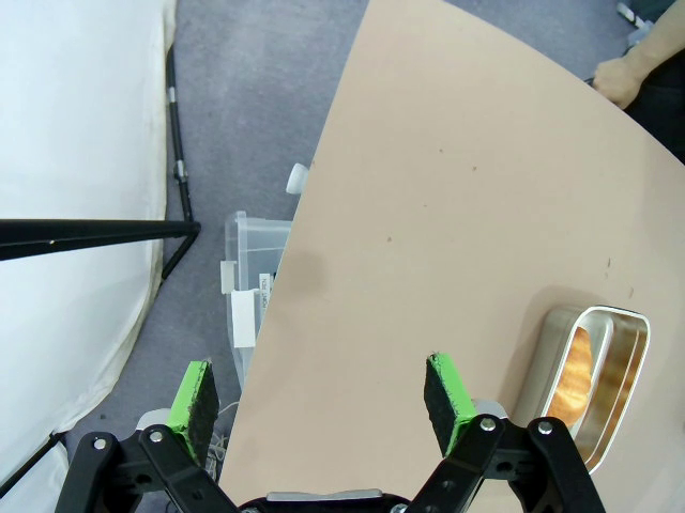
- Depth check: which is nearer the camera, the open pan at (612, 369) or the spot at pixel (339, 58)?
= open pan at (612, 369)
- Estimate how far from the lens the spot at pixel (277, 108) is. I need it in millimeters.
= 1109
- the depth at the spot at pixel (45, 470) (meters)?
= 1.000
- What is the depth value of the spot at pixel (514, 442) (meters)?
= 0.098
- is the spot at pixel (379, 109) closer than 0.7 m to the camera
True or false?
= True
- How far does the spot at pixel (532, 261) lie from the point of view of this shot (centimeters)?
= 32.5
